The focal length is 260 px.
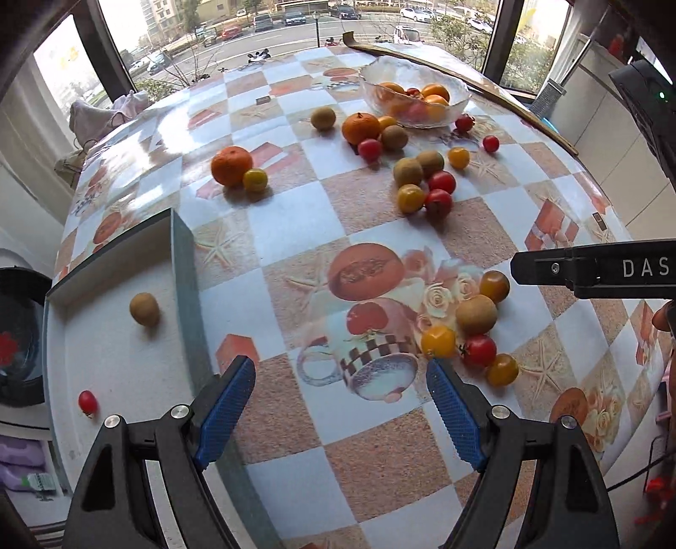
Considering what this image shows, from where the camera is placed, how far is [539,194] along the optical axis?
0.20m

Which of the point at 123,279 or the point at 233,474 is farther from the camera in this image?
the point at 123,279

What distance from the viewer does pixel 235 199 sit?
0.21 metres

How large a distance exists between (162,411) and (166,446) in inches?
4.82

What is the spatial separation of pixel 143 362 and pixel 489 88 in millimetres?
584

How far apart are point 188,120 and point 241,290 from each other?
0.30 metres

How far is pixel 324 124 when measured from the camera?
0.23m

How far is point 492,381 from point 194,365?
0.18 m

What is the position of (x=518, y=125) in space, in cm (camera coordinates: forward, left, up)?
(25.4, -25.5, 23.4)

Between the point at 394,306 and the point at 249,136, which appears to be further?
the point at 249,136

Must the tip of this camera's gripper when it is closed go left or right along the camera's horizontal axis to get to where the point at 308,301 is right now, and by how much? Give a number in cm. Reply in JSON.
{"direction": "left", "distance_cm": 2.1}

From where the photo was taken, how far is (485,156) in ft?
0.73

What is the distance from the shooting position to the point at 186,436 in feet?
0.20

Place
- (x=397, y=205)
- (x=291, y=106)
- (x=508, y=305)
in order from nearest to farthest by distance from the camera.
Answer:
1. (x=508, y=305)
2. (x=397, y=205)
3. (x=291, y=106)

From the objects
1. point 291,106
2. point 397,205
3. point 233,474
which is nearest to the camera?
point 233,474

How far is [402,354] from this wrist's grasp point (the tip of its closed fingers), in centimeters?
4.7

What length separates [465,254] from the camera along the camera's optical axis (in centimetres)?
18.0

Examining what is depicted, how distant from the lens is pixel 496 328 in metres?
0.16

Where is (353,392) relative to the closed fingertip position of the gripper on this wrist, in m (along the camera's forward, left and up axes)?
(0.019, -0.008, -0.028)

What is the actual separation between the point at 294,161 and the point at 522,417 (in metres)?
0.28

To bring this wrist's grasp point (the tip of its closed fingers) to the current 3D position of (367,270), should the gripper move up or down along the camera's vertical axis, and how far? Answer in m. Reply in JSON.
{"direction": "up", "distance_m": 0.047}

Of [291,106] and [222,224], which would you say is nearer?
[222,224]

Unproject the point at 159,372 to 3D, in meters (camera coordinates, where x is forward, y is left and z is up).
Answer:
(0.149, 0.131, -0.061)

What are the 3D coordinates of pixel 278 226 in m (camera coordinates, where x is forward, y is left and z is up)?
(0.193, 0.048, 0.048)

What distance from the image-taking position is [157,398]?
0.14 meters

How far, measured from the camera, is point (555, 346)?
15.0 cm

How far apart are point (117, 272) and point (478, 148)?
0.39 metres
